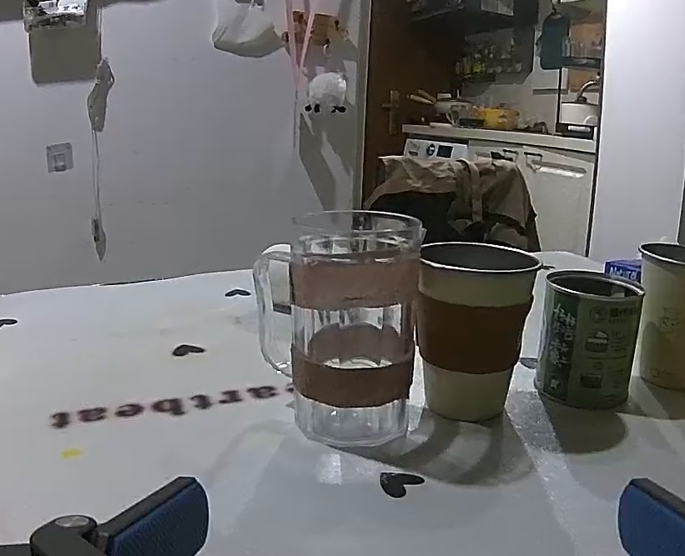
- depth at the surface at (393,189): 1.384 m.
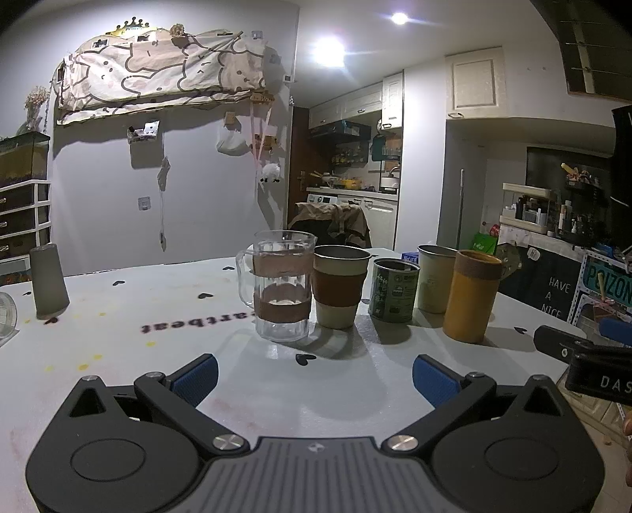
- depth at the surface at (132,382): 0.248 m.
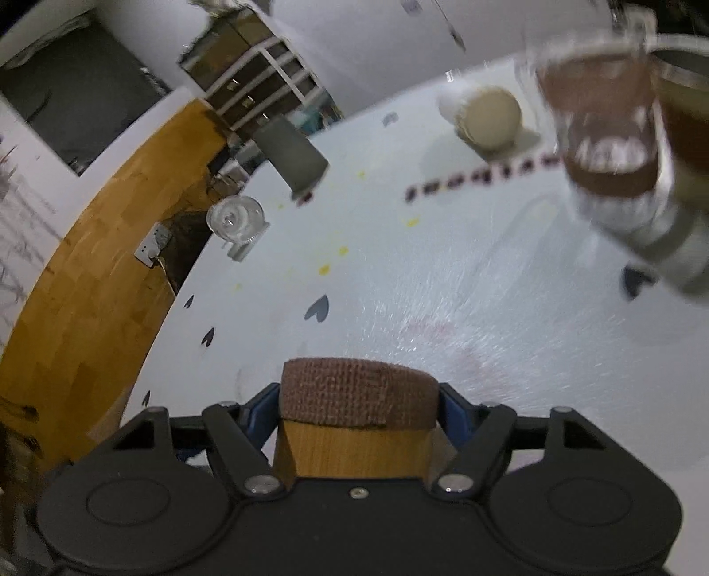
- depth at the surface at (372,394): 0.095 m.
